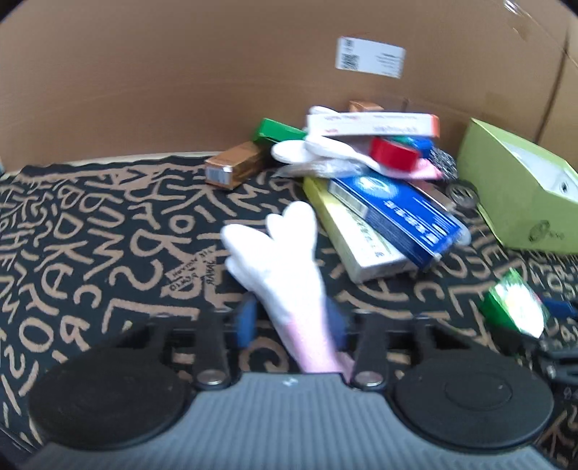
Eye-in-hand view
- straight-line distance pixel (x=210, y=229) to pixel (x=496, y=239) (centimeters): 30.7
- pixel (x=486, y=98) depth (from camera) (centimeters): 29.2
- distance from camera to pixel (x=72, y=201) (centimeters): 20.8
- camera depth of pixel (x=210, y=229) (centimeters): 21.0
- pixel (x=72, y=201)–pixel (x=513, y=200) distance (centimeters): 47.2
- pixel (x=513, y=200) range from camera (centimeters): 22.1
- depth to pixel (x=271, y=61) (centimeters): 24.3
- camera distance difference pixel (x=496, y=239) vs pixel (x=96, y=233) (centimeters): 6.3
